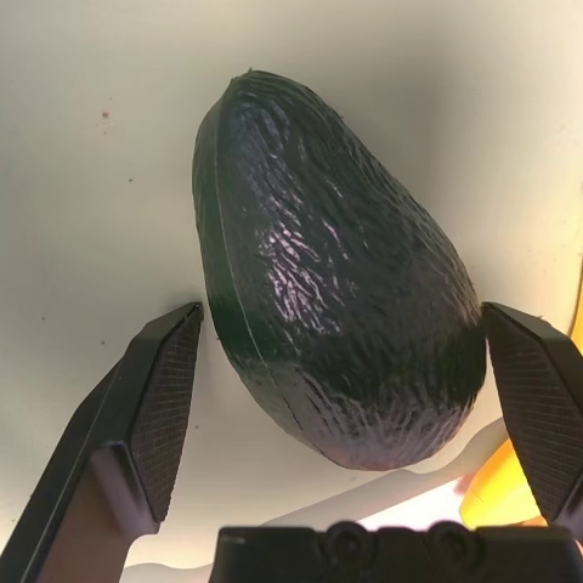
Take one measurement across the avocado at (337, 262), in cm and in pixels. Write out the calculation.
True span ≈ 5.3 cm
Edges: (229, 362), (410, 196)
Span in pixels = √((410 − 229)² + (362 − 196)²) = 246 px
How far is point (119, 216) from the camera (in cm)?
11.9
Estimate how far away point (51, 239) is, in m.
0.12
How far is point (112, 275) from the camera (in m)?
0.12
